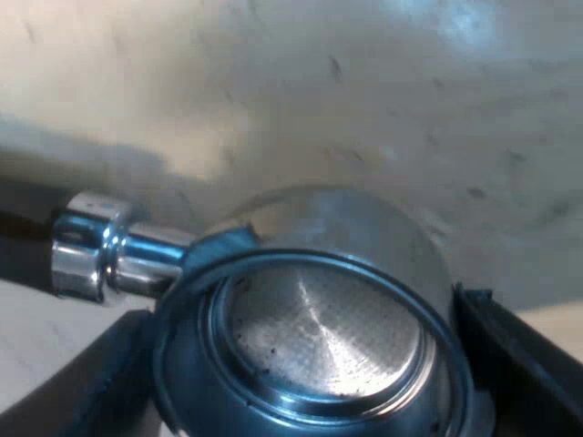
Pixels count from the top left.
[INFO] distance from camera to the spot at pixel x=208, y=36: 0.12 m
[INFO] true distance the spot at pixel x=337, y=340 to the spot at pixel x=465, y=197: 0.04 m
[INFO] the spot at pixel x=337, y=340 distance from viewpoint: 0.13 m
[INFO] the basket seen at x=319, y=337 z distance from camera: 0.13 m
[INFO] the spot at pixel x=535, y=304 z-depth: 0.13 m
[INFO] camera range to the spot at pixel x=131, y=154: 0.14 m
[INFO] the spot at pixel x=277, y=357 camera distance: 0.13 m
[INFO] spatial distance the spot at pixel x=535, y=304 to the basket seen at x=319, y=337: 0.05 m
